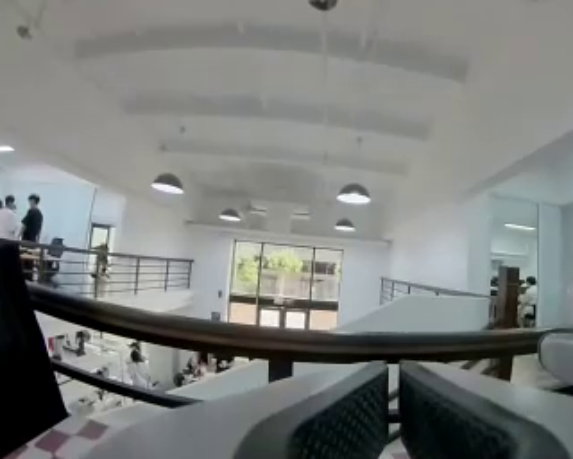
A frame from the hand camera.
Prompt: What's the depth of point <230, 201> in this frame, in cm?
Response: 663.5

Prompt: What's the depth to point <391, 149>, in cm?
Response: 422.1

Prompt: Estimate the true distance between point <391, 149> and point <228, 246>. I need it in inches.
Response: 176.9

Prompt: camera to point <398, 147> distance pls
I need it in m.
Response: 4.101

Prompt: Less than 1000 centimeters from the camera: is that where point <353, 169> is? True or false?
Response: true

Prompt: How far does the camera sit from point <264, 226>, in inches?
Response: 256.0

